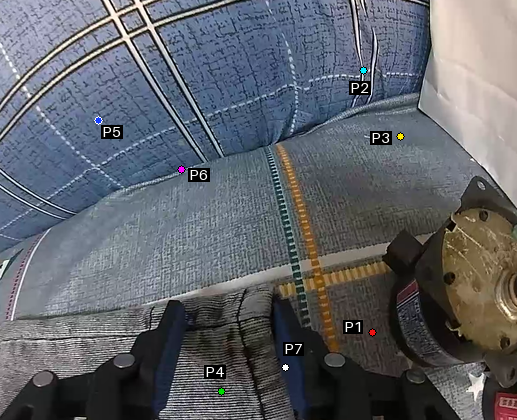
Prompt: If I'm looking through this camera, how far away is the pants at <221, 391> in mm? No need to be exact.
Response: 93 millimetres

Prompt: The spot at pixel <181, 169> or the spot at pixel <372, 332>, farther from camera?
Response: the spot at pixel <181, 169>

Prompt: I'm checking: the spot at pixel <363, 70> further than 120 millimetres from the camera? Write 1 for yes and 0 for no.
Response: 1

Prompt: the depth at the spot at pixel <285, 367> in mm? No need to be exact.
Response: 85 millimetres

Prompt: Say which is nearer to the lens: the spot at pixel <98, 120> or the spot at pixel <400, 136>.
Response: the spot at pixel <98, 120>

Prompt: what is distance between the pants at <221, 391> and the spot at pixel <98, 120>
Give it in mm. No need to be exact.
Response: 173 millimetres

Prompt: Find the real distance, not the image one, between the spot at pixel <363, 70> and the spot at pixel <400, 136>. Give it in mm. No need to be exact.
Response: 55 millimetres

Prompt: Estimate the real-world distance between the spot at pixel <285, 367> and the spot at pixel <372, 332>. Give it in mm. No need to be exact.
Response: 50 millimetres

